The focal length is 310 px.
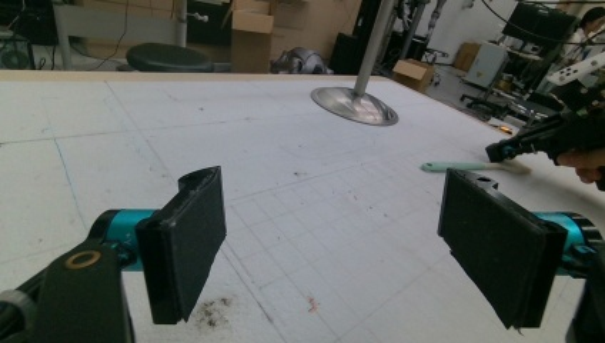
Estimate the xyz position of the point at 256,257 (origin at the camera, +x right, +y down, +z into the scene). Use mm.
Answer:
(-30, 55, 198)

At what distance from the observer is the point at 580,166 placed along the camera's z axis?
37.9cm

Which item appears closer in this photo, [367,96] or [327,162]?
[327,162]

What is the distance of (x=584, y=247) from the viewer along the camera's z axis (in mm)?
69

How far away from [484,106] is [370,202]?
3.553 metres

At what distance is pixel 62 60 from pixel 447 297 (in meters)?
2.024

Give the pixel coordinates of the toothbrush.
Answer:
(464, 167)

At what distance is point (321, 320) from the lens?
171mm

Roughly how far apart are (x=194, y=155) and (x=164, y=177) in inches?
1.71

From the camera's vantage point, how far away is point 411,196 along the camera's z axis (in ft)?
1.006

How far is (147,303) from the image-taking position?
156 millimetres

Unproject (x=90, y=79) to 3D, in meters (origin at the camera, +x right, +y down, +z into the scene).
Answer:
(-0.253, -0.110, 0.366)

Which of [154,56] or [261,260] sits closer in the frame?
[261,260]

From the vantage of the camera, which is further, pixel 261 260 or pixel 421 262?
pixel 421 262

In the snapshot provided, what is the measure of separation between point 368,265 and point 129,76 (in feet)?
1.249

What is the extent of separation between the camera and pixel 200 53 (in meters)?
1.273

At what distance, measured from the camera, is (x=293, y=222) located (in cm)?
23.5

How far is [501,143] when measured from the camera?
421 mm
